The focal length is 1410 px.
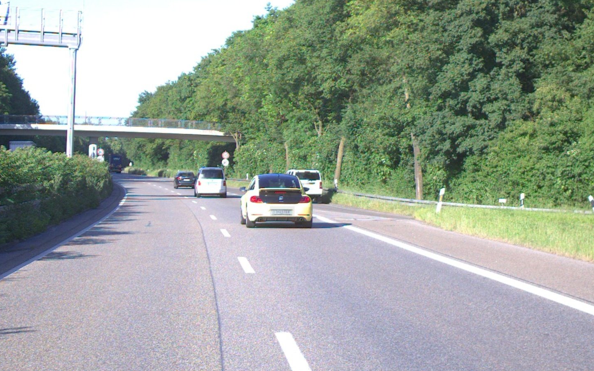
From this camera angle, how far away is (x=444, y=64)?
6210 centimetres

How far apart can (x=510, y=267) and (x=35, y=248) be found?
9365 millimetres

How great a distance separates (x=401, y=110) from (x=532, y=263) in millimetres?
48482

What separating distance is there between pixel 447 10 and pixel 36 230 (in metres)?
34.8

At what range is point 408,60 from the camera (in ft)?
201

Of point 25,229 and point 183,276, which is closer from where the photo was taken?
point 183,276

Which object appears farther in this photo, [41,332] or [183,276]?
[183,276]

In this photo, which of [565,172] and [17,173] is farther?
[565,172]

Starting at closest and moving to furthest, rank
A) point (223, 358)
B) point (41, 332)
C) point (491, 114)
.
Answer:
point (223, 358), point (41, 332), point (491, 114)

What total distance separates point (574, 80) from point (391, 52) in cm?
1820

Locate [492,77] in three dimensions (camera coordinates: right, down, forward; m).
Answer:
(8.35, -4.60, 60.76)

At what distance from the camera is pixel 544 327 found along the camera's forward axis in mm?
14368

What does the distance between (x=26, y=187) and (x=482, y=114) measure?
113ft

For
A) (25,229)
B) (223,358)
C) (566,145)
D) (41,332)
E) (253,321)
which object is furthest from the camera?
(566,145)

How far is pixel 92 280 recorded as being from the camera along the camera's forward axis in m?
19.3

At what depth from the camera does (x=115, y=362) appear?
11128 mm

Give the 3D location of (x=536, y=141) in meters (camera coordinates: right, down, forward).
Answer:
(9.98, -1.84, 58.95)

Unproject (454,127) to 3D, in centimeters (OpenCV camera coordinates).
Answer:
(680, -249, 6131)

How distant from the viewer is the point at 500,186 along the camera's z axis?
59975 millimetres

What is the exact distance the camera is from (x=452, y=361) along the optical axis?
1158 cm

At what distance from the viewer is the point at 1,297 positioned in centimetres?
1680

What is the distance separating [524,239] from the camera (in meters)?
31.5

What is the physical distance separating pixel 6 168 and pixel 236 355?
62.5ft
